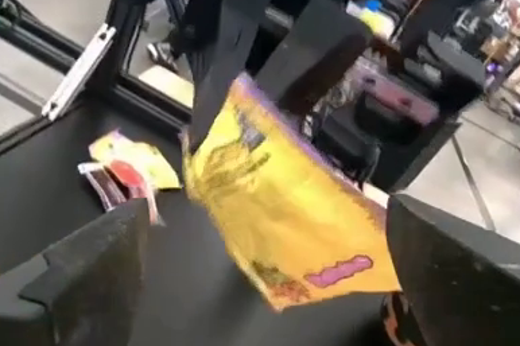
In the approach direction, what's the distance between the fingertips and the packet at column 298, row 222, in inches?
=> 0.4
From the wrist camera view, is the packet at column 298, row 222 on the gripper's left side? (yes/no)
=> no
